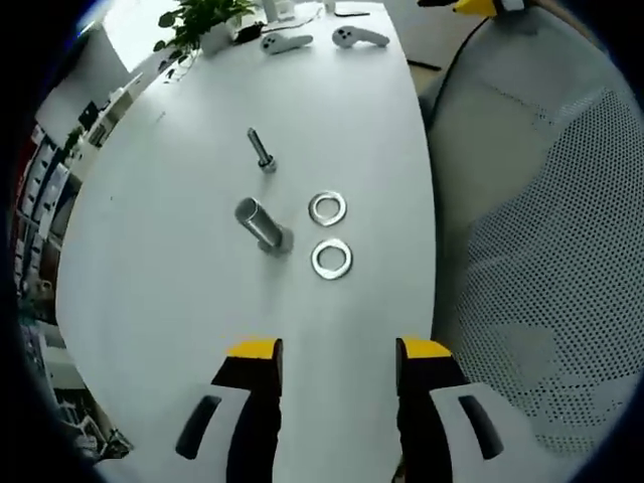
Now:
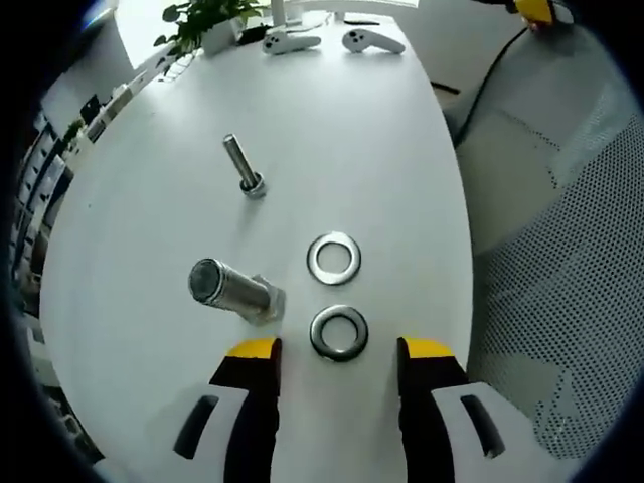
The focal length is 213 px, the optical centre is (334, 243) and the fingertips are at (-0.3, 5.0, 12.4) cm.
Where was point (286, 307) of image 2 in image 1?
[294, 241]
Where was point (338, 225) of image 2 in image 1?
[331, 186]
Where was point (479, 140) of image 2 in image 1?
[446, 121]
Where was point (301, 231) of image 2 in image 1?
[305, 192]
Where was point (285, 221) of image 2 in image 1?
[292, 186]
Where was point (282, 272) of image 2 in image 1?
[291, 219]
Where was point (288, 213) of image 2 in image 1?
[294, 181]
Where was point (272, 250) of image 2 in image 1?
[283, 205]
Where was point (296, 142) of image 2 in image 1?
[297, 129]
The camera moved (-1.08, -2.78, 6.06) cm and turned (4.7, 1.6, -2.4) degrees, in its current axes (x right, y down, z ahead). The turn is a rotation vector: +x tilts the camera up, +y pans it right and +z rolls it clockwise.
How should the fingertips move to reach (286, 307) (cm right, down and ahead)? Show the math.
In image 1: (294, 241)
Lens distortion: small
With the camera's turn undone = (294, 241) rotated by (-4.7, -1.6, 2.4) degrees = (287, 257)
Shift in y = 257 - 307 = -50 px
Pixels from centre = 257 - 243 = 14 px
Depth = (focal length * move down - pixels from centre * move ahead) / shift = (213 * (-2.78) - 14 * 6.06) / (-50) = (-592.14 - 84.84) / (-50) = -676.98 / (-50) = 13.5 cm
Right of the camera: about -3.2 cm
Down from the camera: about 4.3 cm
From the fingertips = (right, down, depth) - fingertips = (-3.2, 4.3, 13.5) - (-0.3, 5.0, 12.4) = (-2.9, -0.7, 1.1) cm
Between the fingers? maybe
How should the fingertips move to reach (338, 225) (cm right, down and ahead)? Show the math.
In image 1: (331, 186)
Lens distortion: too large to triangulate
Depth: about 15.5 cm
Right of the camera = (x - centre x) * depth / focal length = (338 - 334) * 15.5 / 213 = 0.3 cm
Down from the camera = (y - centre y) * depth / focal length = (225 - 243) * 15.5 / 213 = -1.3 cm
From the fingertips = (right, down, depth) - fingertips = (0.3, -1.3, 15.5) - (-0.3, 5.0, 12.4) = (0.6, -6.3, 3.1) cm
Between the fingers? no
